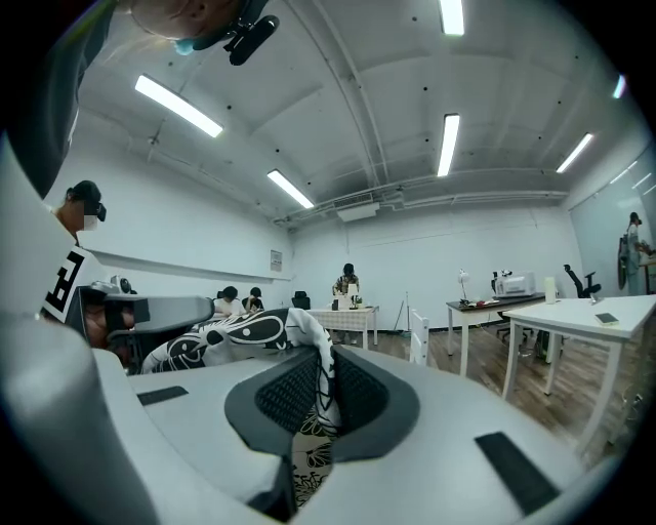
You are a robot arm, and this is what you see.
Distance of pixel [286, 146] from the lens?
223 centimetres
What's the distance from my viewpoint to pixel [192, 224]?
219 centimetres
Find the real distance, not the image one, between pixel [420, 217] and pixel [253, 131].
384 centimetres
Okay, pixel [259, 182] versus pixel [305, 192]: which one's closer to the camera?
pixel [259, 182]
How far into the scene is pixel [253, 131], counting from the camera?
182 centimetres
